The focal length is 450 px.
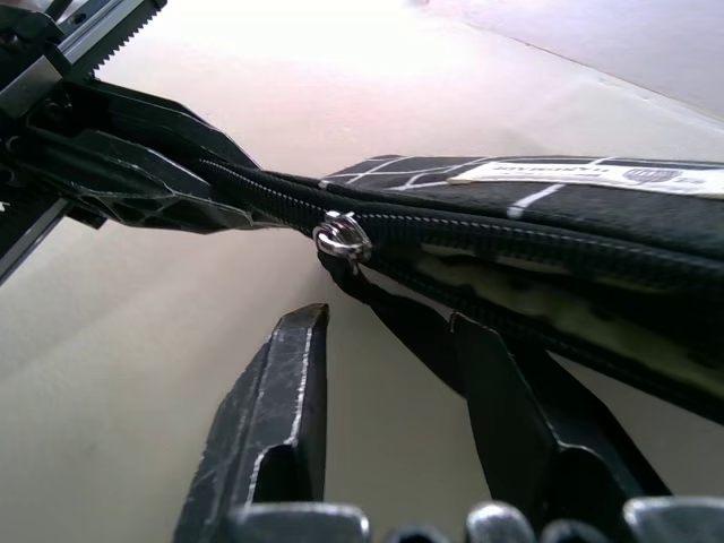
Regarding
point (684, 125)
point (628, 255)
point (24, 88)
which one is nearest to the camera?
point (628, 255)

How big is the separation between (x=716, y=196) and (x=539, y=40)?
237 mm

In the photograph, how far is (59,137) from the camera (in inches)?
4.69

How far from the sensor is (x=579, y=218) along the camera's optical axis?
0.209 ft

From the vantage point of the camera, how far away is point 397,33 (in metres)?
0.313

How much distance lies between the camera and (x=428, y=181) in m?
0.095

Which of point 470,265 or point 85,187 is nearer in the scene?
point 470,265

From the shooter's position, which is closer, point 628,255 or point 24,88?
point 628,255

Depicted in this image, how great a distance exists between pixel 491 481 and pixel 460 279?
3.5 centimetres

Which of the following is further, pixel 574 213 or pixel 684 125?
pixel 684 125

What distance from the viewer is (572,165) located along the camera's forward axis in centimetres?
9.1

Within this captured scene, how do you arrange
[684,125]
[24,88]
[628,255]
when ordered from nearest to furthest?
[628,255], [24,88], [684,125]

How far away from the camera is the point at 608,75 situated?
225 millimetres

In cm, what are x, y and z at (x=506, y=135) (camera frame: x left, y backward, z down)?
(-7.5, -22.1, -6.8)

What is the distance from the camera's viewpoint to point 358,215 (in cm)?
8.6

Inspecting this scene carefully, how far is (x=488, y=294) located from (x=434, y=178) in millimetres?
34

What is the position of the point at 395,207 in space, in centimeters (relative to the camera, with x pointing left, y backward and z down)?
(-0.7, -8.2, -1.2)

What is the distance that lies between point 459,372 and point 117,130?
11.3 centimetres

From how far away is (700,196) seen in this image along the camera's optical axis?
0.217 ft

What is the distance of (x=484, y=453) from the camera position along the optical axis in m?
0.080

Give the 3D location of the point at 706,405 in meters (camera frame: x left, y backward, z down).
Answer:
(-0.048, -0.060, 0.018)

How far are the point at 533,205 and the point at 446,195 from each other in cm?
1.6

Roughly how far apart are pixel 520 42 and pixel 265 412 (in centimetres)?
27.7
